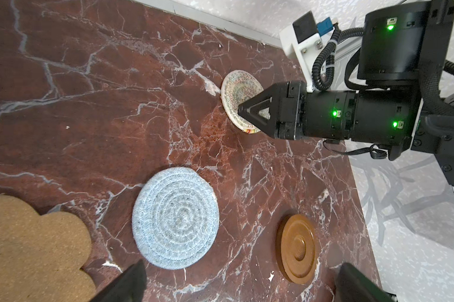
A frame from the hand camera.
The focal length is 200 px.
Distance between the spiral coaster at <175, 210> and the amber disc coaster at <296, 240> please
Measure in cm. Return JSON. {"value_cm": 23.5}
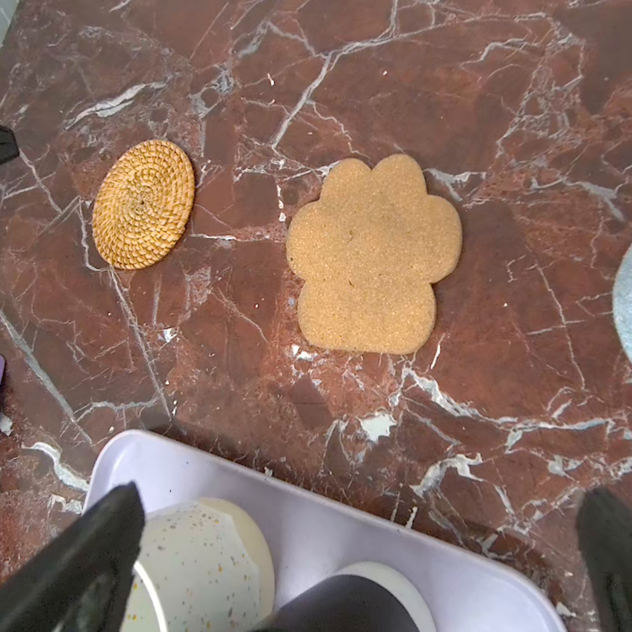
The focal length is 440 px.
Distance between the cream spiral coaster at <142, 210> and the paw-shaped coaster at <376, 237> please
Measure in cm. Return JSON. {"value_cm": 20.8}
